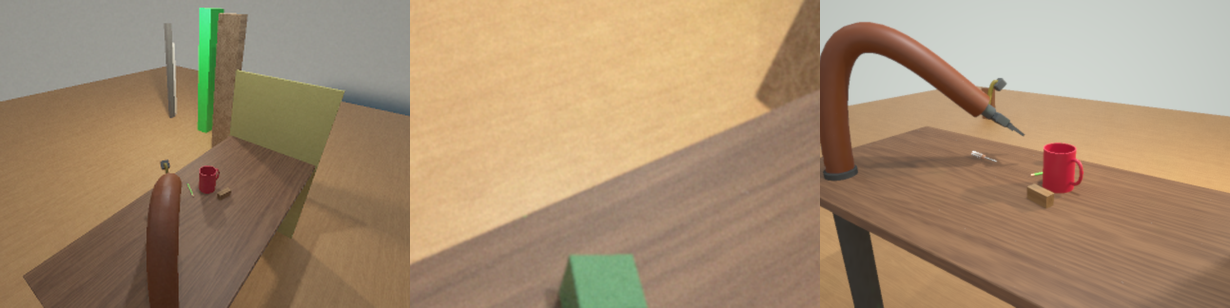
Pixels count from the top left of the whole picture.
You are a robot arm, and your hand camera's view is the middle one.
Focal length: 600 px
(1) The cube at pixel (602, 299) is how far from the camera? I need it in cm. Tell me briefly.
Solution: The depth is 25.7 cm.
(2) closer to camera: point (620, 82) or point (500, 305)? Tell me briefly.
Solution: Looks like point (500, 305).
(3) Which object lies further away from the lens, point (445, 111) or point (774, 161)? Tell me briefly.
Solution: The farther one is point (445, 111).
(4) Camera distance of point (567, 112)? I need it in cm. Tell me briefly.
Solution: Maybe 150.8 cm.
